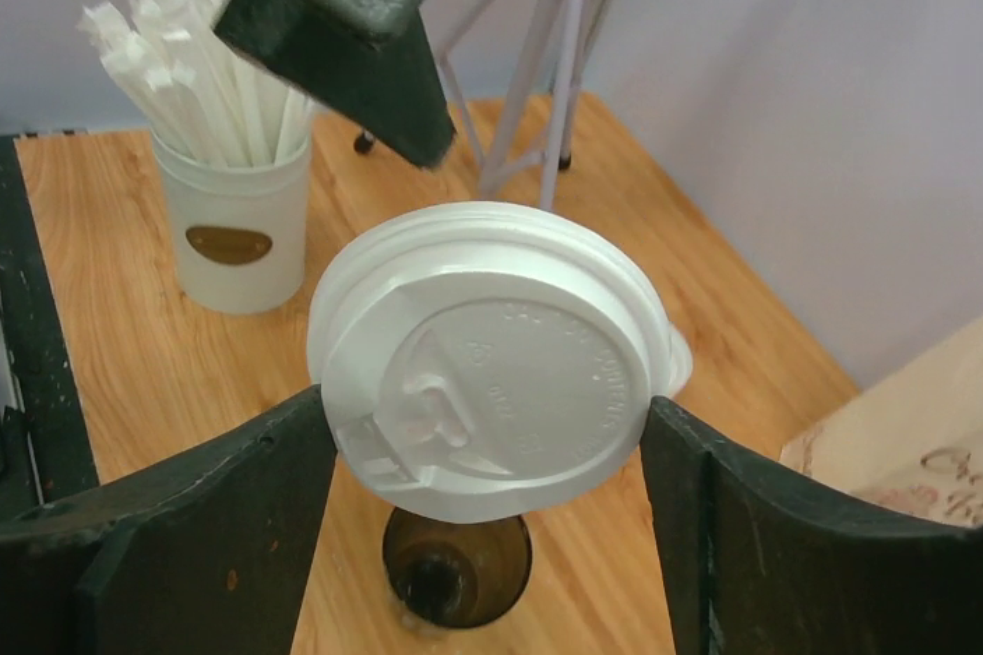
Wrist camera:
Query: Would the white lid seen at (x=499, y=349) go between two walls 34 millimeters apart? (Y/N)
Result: N
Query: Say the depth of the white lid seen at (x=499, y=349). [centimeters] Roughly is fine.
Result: Roughly 13 centimeters from the viewpoint.
